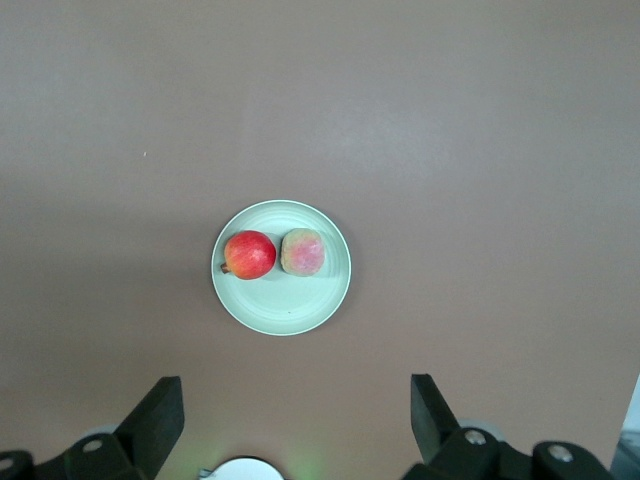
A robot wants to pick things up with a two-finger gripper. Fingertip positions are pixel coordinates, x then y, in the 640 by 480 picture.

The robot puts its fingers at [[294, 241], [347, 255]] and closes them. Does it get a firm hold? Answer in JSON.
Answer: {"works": false, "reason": "finger_hits_object"}

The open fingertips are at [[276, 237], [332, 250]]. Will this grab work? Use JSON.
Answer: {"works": true}

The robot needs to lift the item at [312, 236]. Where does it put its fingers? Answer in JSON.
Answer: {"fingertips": [[288, 275], [316, 226]]}

